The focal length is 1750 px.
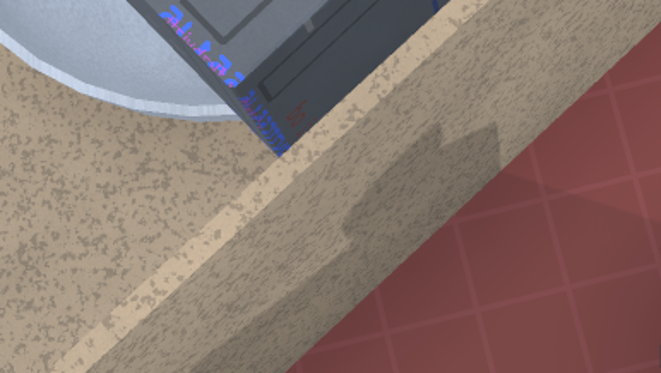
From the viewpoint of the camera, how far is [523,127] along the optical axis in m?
0.53

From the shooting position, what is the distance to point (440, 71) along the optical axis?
0.41m

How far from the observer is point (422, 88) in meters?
0.41

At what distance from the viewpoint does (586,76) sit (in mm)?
538

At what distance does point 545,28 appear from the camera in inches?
17.68

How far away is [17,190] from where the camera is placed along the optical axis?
22.32 inches

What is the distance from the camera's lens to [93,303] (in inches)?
21.90

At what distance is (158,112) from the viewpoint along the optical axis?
48.8 cm

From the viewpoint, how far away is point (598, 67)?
54.1 centimetres
